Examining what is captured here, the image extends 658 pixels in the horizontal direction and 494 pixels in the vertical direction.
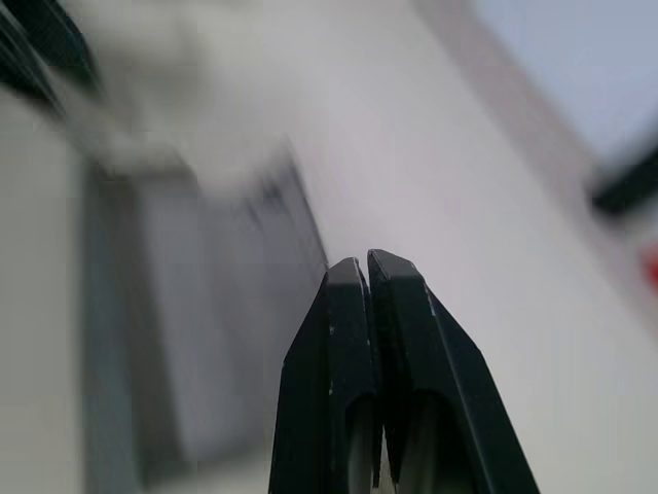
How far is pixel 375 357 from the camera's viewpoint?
65 millimetres

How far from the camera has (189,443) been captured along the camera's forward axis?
0.529 feet

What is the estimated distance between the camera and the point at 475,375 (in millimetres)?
61

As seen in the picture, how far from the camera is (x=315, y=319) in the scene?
71mm

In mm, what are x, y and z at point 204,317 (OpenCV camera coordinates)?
(-57, 34, 195)

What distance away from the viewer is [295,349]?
0.07 m

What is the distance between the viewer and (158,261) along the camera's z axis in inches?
7.85

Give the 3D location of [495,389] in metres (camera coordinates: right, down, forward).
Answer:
(0.026, 0.021, 0.060)

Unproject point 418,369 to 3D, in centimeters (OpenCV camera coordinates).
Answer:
(1.4, 1.8, 5.9)

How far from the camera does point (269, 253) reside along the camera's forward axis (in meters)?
0.23

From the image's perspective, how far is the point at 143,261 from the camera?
7.74 inches

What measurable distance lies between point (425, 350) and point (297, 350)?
0.80 inches

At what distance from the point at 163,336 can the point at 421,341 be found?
149 mm

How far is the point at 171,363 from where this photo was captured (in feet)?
0.58

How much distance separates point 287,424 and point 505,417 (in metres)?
0.03

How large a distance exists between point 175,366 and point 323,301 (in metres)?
0.13
